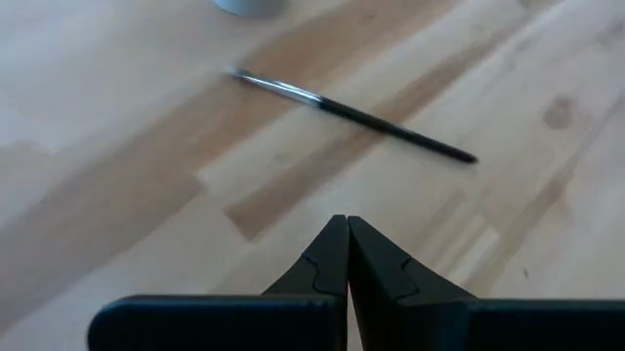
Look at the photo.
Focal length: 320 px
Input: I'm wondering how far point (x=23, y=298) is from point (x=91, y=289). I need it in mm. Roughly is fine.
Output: 23 mm
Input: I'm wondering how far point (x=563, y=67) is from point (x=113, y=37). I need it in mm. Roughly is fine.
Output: 311 mm
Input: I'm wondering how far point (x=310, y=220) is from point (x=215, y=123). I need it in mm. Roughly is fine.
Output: 70 mm
